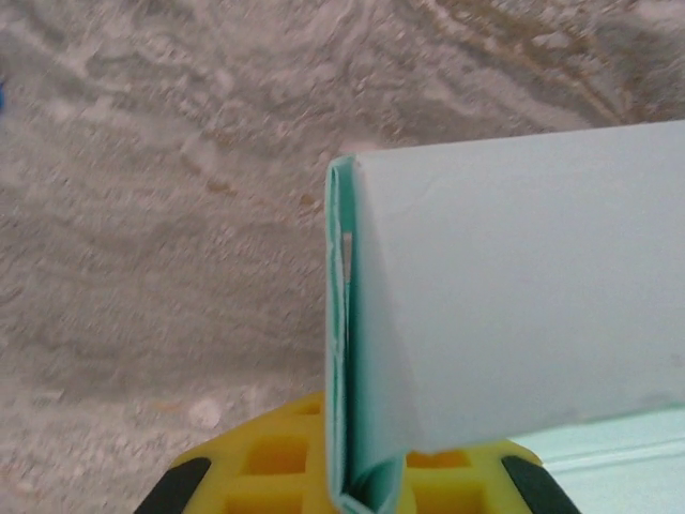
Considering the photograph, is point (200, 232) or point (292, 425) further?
point (200, 232)

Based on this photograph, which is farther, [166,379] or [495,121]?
[495,121]

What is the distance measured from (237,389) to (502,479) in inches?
4.40

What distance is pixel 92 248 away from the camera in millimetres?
153

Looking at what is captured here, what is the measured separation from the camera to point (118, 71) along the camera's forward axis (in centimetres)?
16.5

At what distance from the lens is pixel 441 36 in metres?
0.180

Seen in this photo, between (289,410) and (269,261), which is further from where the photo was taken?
(269,261)

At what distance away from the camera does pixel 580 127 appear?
0.178m

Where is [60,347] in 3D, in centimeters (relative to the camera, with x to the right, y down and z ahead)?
(-10.1, 3.2, 14.6)

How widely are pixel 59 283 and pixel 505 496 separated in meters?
0.159

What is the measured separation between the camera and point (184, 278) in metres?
0.154

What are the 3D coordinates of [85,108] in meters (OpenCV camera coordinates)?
(-0.102, -0.058, 0.161)

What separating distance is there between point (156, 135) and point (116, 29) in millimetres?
49

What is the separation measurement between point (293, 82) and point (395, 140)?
48mm

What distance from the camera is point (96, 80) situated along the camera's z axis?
16.3 centimetres

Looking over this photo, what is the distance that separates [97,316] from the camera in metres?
0.149

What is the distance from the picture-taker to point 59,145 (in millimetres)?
158
